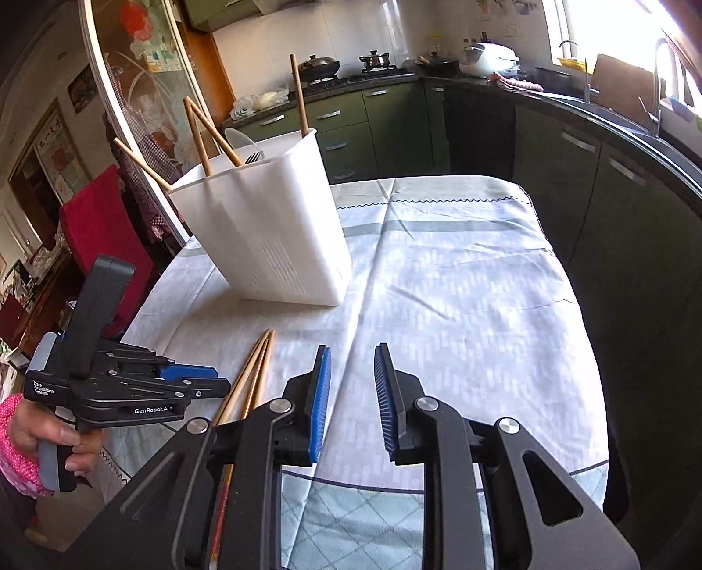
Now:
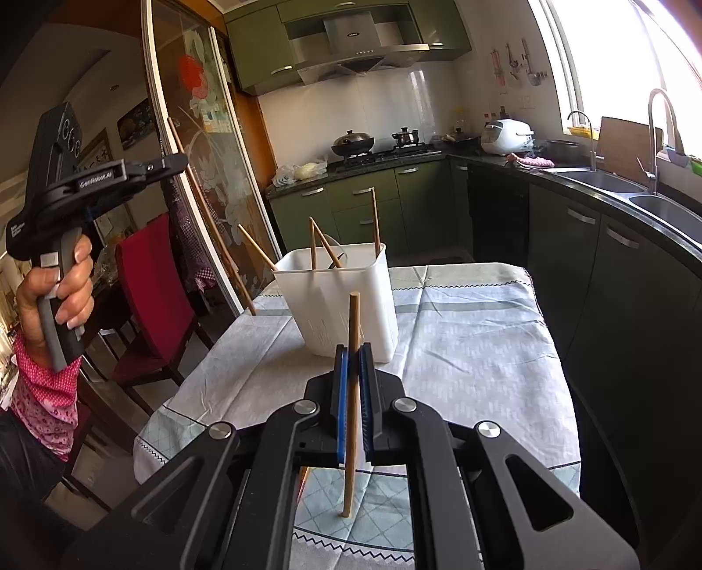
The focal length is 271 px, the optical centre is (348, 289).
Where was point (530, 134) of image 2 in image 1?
[515, 60]
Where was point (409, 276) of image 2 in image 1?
[370, 191]
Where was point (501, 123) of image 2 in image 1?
[482, 46]
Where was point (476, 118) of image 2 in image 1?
[454, 44]
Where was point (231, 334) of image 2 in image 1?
[163, 282]
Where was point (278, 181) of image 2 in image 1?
[236, 114]
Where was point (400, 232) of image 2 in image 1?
[370, 159]
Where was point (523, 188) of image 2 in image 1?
[508, 109]
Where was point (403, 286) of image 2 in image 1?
[362, 202]
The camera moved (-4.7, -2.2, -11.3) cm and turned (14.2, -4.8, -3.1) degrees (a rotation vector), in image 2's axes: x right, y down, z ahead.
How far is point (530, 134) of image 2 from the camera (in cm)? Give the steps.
Same point in image 1: (515, 60)
Lens distortion: too large to triangulate
Depth ≈ 110.5 cm
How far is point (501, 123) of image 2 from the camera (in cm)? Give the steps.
Same point in image 1: (482, 46)
Lens distortion: too large to triangulate
Depth ≈ 112.9 cm
